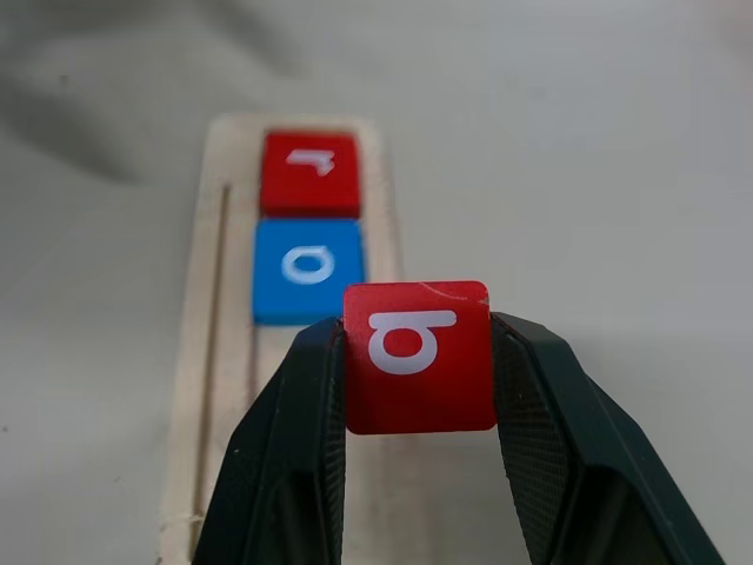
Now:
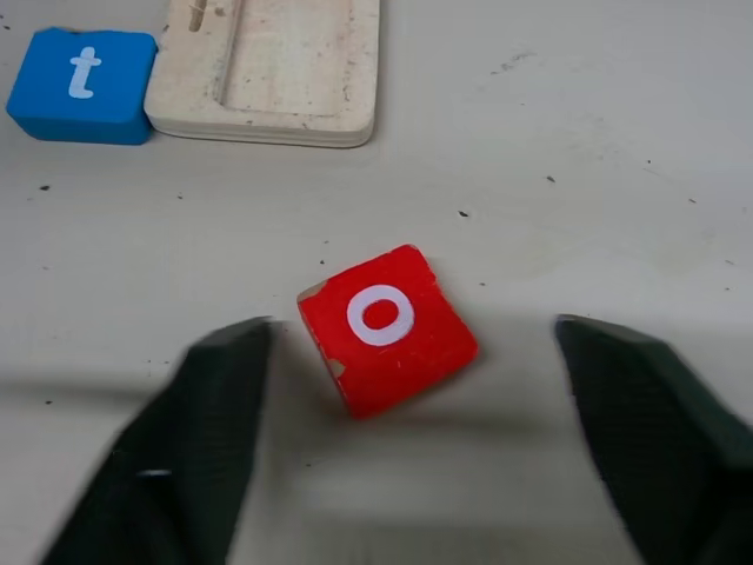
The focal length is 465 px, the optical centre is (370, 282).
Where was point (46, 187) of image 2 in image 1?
out of view
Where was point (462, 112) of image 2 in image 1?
out of view
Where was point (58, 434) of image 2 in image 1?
out of view
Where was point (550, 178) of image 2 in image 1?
out of view
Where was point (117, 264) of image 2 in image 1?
out of view
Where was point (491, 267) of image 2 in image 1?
out of view
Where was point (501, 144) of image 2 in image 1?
out of view
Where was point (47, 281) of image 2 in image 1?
out of view
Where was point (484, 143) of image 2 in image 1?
out of view
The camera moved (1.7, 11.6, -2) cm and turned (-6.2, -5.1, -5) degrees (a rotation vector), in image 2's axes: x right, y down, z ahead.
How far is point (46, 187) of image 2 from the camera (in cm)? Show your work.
Same point in image 1: out of view, so can't triangulate
Depth by eye: about 11.3 cm
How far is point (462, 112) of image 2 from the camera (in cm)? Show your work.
Same point in image 1: out of view, so can't triangulate
Depth by eye: about 12.9 cm
